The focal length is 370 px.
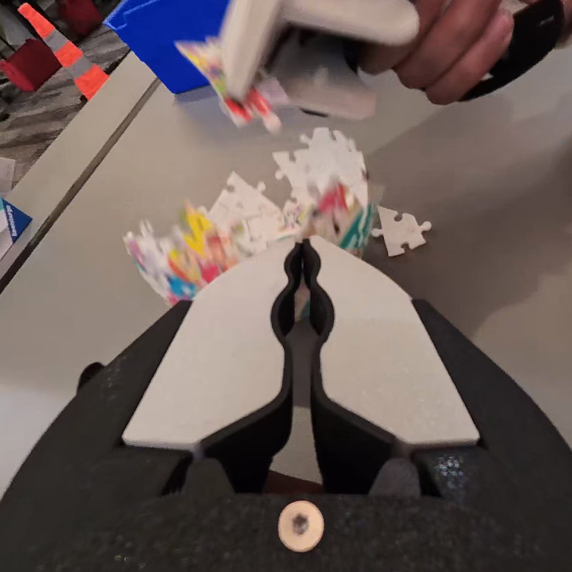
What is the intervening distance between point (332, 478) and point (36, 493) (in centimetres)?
14.3

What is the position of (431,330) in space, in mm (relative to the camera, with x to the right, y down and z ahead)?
(34, 10, 84)

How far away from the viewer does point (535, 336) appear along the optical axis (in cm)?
16.7

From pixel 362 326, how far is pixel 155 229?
11.95 inches

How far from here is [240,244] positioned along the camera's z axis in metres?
0.14

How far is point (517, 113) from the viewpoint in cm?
23.4

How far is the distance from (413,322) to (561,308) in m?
0.13

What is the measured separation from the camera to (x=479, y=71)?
155 mm

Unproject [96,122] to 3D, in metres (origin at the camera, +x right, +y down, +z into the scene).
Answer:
(-0.279, -0.246, 0.560)

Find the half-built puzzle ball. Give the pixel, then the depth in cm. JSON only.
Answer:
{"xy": [247, 214], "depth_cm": 15.4}

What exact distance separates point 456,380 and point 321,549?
0.04 meters

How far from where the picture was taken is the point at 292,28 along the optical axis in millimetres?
149

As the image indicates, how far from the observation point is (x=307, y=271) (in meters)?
0.12

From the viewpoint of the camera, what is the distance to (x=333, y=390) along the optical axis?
0.07m

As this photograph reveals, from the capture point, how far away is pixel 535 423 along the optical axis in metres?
0.06

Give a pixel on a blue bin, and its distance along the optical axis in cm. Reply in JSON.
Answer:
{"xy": [190, 9], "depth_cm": 37.5}
